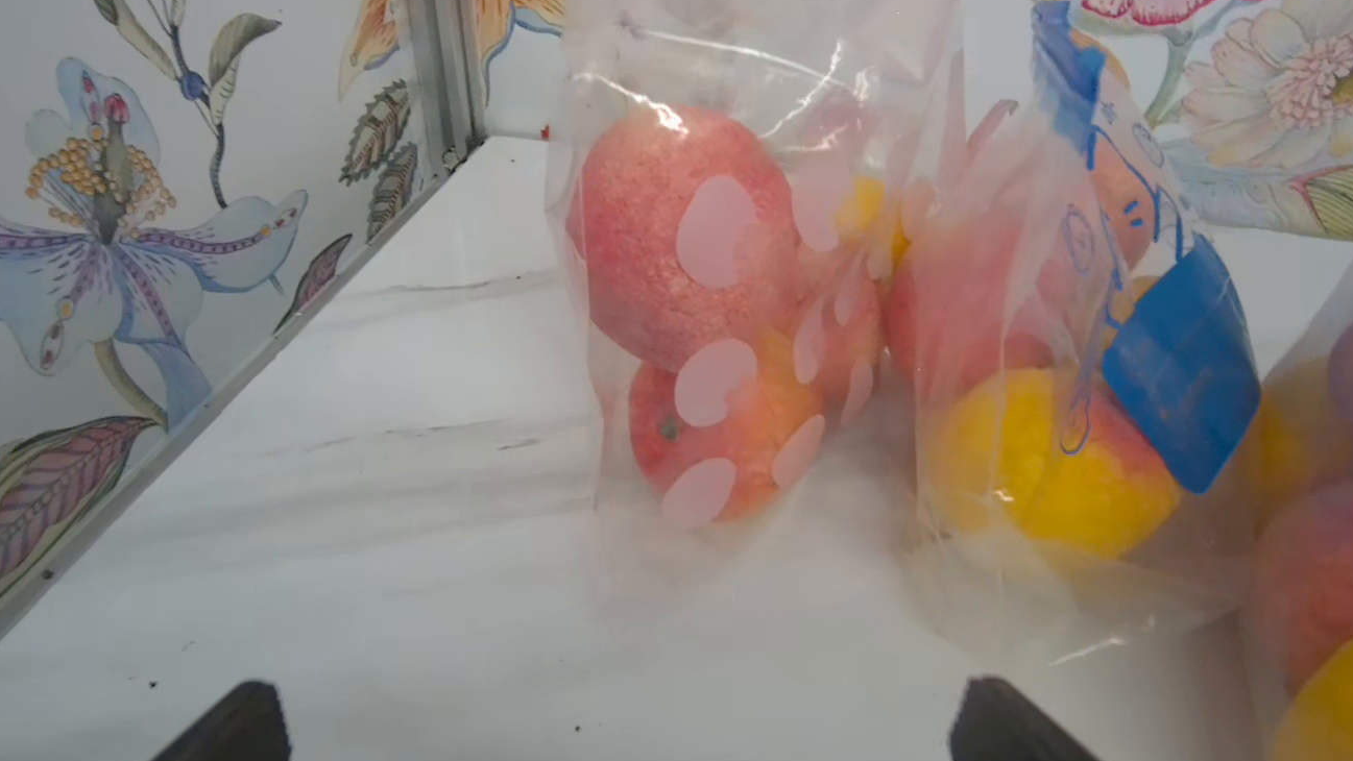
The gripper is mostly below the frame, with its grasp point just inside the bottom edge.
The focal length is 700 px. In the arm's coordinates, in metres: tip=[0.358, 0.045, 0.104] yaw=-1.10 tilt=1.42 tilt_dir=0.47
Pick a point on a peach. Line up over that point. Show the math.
Peach: pixel (683, 231)
Going straight down, the gripper lands: below the picture
Offset right in the picture ≈ 0.014 m
Offset up in the picture ≈ 0.098 m
Picture right, in the arm's axes = (cos(yaw), sin(yaw)) = (cos(-1.10), sin(-1.10)) = (0.454, -0.891)
Picture up, in the arm's axes = (-sin(yaw), cos(yaw)) = (0.891, 0.454)
Move = offset right × picture right + offset up × picture up = 0.014 × (0.454, -0.891) + 0.098 × (0.891, 0.454) = (0.094, 0.032) m
New position = tip + move = (0.358, 0.045) + (0.094, 0.032) = (0.452, 0.077) m
Distance to move = √(0.094² + 0.032²) = 0.099 m
Lined up before moving (within 0.02 m)? 0.099 ≥ 0.02, so no
